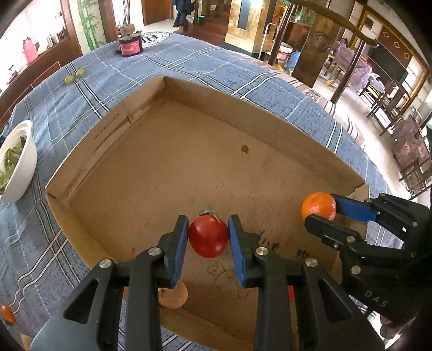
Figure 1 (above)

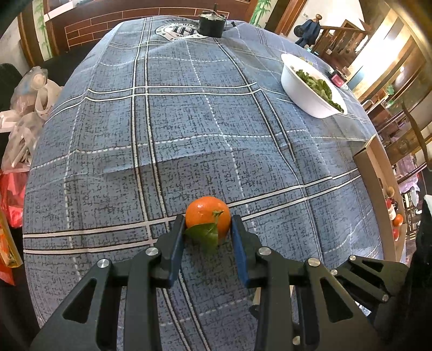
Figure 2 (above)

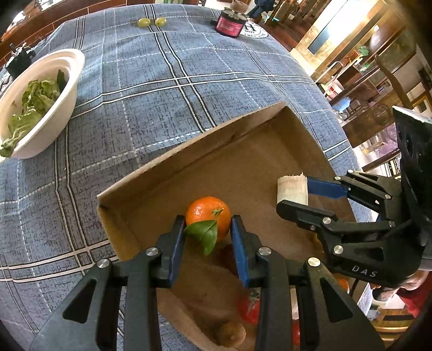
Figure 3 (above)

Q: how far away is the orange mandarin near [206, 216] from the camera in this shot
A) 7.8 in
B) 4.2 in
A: B) 4.2 in
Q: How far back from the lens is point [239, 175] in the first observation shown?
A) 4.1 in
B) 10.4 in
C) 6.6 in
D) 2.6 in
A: C) 6.6 in
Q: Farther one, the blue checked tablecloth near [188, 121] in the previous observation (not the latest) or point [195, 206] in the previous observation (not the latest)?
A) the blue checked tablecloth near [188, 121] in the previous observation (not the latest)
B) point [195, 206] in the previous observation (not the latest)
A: A) the blue checked tablecloth near [188, 121] in the previous observation (not the latest)
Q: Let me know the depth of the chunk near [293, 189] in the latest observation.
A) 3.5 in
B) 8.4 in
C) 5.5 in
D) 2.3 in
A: C) 5.5 in
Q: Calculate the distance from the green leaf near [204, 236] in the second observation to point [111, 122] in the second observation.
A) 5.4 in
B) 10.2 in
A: A) 5.4 in
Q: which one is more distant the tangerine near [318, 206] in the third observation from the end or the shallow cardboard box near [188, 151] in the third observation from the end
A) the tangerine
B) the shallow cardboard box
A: B) the shallow cardboard box
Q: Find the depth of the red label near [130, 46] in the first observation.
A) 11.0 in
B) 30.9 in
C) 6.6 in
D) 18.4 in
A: A) 11.0 in
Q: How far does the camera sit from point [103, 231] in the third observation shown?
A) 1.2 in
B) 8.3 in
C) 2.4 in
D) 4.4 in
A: D) 4.4 in
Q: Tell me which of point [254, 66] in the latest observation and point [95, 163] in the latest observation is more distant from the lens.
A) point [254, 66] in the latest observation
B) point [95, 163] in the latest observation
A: A) point [254, 66] in the latest observation
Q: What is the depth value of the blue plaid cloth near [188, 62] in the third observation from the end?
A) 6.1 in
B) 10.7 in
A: B) 10.7 in
